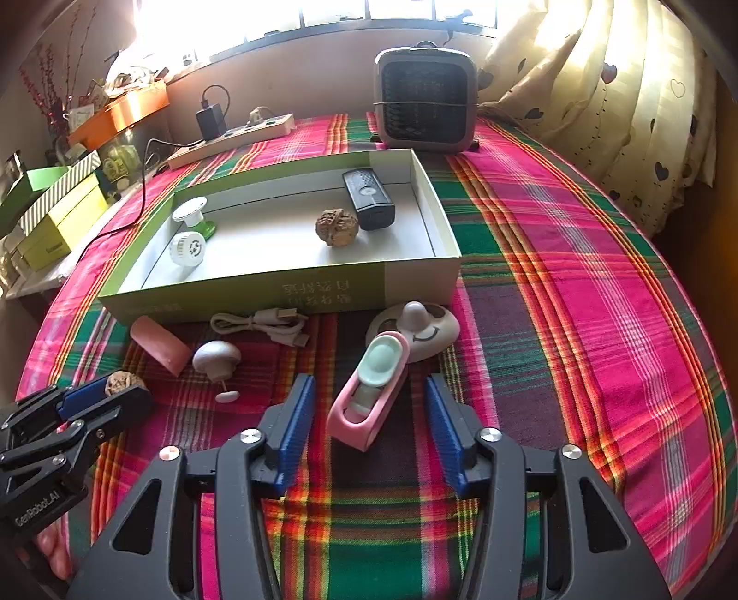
If a flash went off at the camera, which object would its light reach last, the pink-and-mint clip at (357, 415) or the small heater at (426, 84)?
The small heater
A robot must reject the incorrect claim about distance to the camera. Which does it reject: the small heater at (426, 84) is nearer or the pink-and-mint clip at (357, 415) is nearer?
The small heater is nearer
If y increases upward from the bottom of the image, is the y of the small heater at (426, 84) minus the y of the pink-and-mint clip at (357, 415) negative or positive?
Positive
